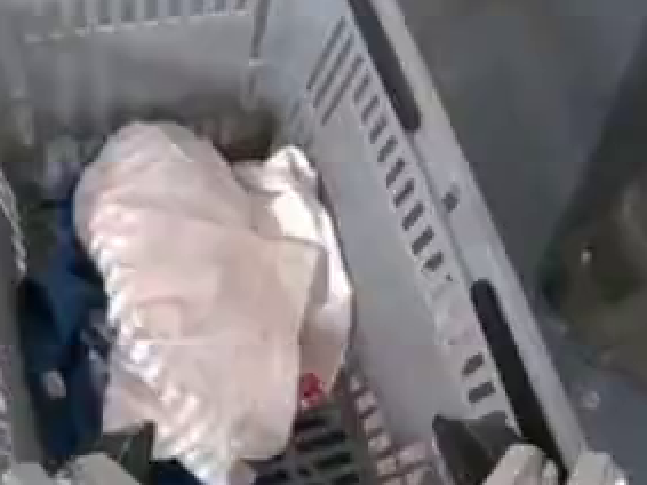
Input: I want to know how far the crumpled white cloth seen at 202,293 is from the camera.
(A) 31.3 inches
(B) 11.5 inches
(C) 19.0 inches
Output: C
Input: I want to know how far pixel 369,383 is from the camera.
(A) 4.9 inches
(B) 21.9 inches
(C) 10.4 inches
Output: B
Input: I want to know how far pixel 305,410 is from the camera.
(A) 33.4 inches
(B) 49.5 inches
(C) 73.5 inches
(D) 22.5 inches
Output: D
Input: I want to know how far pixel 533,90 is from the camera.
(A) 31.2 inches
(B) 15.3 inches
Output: A
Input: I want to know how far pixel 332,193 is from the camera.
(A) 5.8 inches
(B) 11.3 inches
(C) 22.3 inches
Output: C
